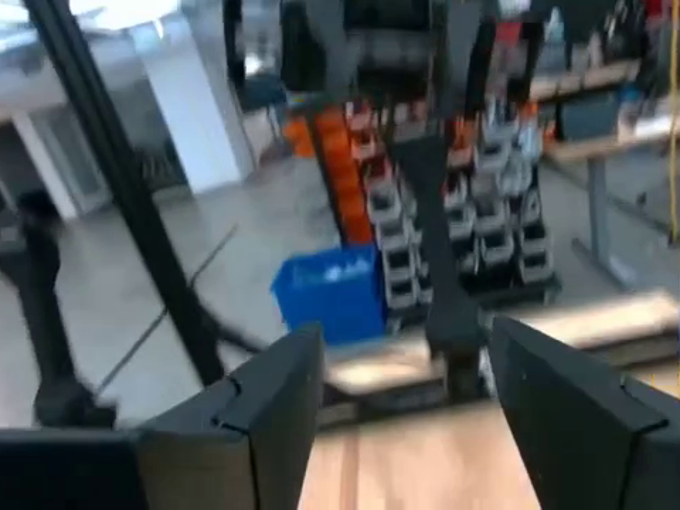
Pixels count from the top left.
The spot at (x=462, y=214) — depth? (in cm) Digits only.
224.7

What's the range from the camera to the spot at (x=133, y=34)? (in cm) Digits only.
499.9

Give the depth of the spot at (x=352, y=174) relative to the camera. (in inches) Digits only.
104.9

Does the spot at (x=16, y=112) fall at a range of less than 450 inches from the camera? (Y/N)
Y

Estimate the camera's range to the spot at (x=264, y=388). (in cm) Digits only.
6.8

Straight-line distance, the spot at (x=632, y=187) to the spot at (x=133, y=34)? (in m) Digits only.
5.112

